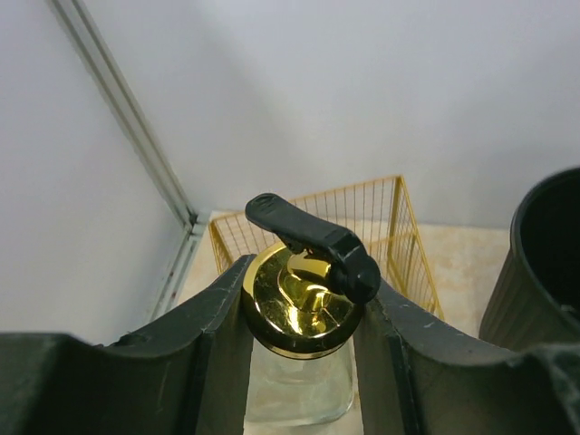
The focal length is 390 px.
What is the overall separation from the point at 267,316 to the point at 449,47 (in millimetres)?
484

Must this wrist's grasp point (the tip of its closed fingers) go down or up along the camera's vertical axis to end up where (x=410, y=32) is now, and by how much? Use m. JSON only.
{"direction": "up", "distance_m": 0.246}

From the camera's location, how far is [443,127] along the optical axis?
0.566 m

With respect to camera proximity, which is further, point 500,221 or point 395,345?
point 500,221

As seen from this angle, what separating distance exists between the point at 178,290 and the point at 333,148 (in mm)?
392

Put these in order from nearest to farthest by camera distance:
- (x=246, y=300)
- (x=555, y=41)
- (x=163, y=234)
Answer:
(x=246, y=300)
(x=555, y=41)
(x=163, y=234)

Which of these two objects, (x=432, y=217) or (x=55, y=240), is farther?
(x=432, y=217)

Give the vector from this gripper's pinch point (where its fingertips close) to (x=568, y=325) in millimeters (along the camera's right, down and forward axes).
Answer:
(240, 76, 184)

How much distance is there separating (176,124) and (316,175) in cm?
25.5

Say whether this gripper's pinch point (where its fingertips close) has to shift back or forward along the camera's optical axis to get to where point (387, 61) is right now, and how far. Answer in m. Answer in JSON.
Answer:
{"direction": "forward", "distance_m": 0.357}

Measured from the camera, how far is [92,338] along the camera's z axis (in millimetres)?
615

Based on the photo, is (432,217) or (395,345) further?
(432,217)

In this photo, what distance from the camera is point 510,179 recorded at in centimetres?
61.6

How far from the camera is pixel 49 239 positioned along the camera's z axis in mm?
521

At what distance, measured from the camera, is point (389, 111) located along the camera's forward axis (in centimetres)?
56.4

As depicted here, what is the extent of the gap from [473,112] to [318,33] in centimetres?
24.1

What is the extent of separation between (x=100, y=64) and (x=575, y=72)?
0.633 m

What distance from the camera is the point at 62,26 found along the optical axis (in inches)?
20.22

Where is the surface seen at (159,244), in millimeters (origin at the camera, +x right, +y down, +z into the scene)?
(-256, 53, 781)

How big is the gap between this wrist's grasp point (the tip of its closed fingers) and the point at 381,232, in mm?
614

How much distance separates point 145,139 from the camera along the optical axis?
67.7 centimetres

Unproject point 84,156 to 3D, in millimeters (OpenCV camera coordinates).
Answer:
(-295, -88, 569)

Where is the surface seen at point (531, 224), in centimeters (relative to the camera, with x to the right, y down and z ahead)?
(28.1, 0.8, 44.4)

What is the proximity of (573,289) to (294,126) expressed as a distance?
18.75 inches

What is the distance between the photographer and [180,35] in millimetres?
537

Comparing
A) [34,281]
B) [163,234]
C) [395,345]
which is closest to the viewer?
[395,345]

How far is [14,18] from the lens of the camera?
1.480ft
